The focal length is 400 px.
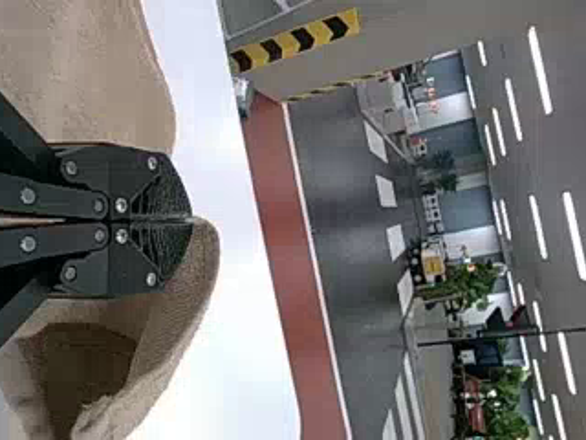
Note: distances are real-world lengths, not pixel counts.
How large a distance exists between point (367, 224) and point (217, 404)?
195.01 inches

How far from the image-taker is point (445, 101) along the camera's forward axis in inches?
476.68

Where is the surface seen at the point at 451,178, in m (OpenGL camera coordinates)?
(5.101, 1.326, -12.399)

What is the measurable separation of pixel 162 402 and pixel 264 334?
187mm

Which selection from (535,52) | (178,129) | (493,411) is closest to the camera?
(178,129)

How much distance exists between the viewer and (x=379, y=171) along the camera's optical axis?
7.320 metres

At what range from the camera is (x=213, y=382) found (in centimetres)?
40.1

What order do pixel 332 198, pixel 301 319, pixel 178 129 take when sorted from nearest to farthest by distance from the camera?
pixel 178 129 < pixel 301 319 < pixel 332 198

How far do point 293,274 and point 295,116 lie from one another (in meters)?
1.424

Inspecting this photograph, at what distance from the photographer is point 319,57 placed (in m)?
2.331

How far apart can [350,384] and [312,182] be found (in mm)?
1748

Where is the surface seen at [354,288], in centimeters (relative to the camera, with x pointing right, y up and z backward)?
(63.2, -70.0, -402.5)

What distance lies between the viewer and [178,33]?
46.9 centimetres

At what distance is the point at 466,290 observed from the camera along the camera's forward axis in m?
8.157

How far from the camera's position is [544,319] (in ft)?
28.685

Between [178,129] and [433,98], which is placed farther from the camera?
[433,98]

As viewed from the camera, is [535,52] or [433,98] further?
[433,98]

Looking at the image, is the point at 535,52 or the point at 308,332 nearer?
the point at 308,332

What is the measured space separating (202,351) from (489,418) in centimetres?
1193.4

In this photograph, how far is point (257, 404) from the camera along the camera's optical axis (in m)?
0.463

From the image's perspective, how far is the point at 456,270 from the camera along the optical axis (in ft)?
29.633

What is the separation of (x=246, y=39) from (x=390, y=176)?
6638 millimetres

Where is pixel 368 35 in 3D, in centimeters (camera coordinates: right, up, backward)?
(42.0, 101.3, -214.7)
